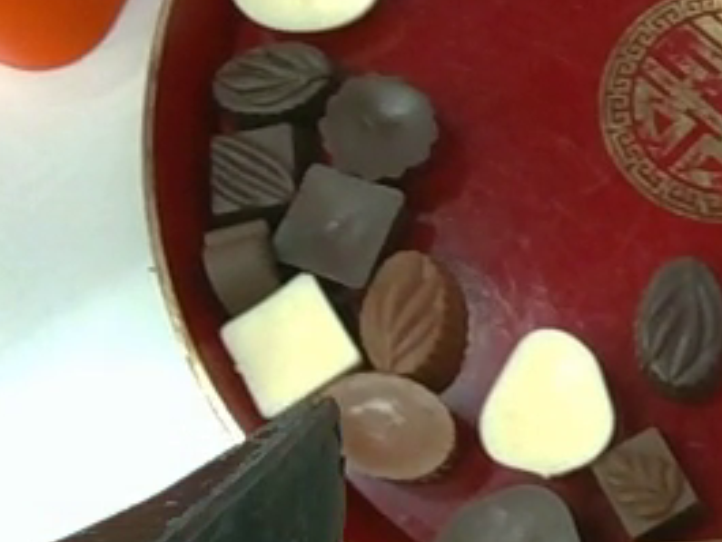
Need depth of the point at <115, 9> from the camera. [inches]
~14.4 inches

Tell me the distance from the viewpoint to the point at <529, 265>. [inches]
~11.9 inches

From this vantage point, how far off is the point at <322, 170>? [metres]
~0.310 metres

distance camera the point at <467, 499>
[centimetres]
~28.5 centimetres

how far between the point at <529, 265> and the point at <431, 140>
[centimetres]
~4.1 centimetres

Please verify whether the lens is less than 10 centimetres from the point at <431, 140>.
nope

